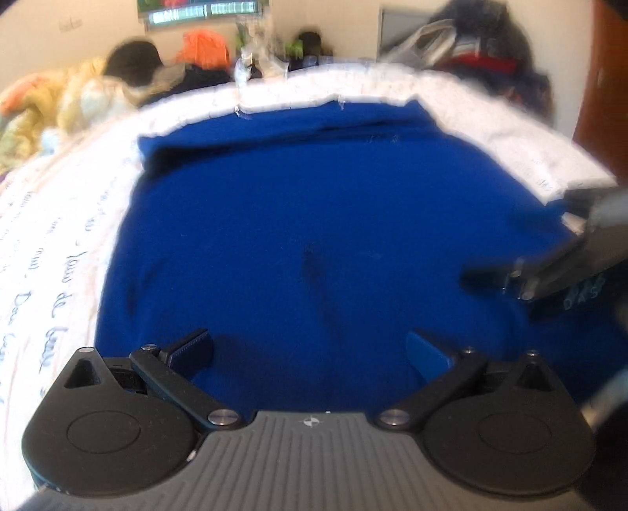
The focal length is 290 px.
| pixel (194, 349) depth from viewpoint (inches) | 4.4 |
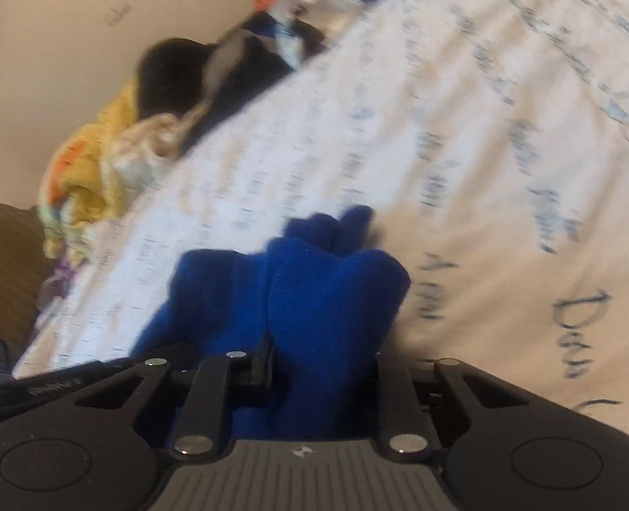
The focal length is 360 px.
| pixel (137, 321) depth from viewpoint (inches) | 15.6 |
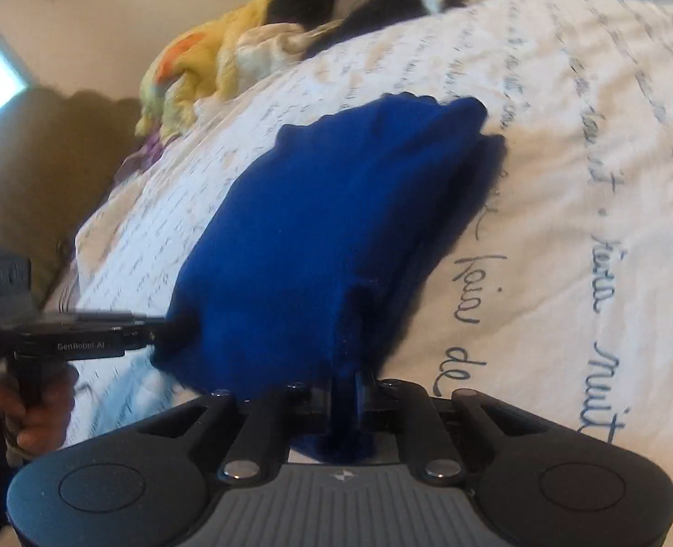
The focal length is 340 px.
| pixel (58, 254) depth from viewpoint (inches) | 41.9 |
